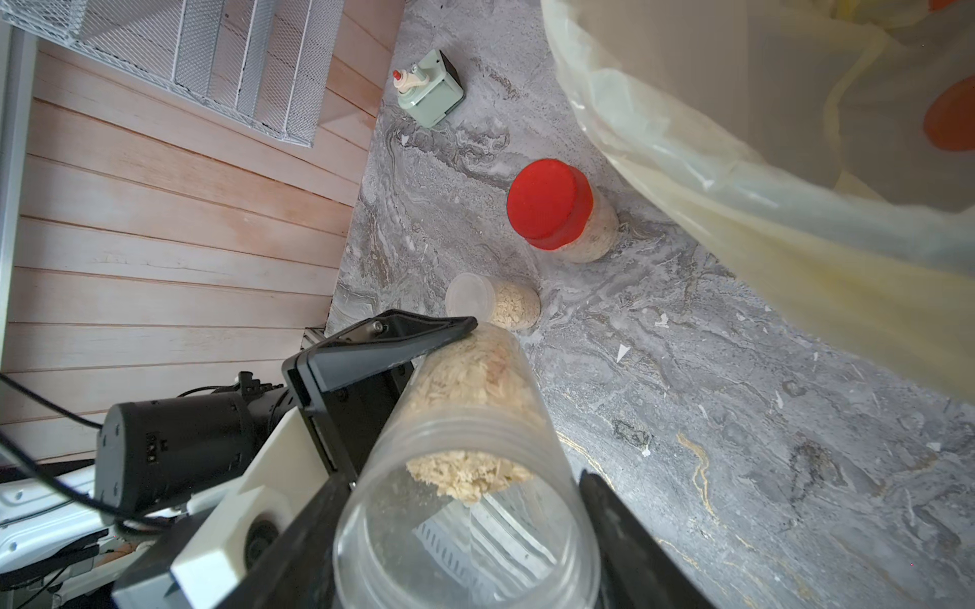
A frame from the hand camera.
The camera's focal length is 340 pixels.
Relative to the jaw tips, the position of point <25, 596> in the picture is lower.
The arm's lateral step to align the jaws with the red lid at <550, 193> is 6.6 cm to the right.
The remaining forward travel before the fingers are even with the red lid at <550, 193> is 22.8 cm.
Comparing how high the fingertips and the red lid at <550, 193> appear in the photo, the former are lower.
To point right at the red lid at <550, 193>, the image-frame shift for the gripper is up.
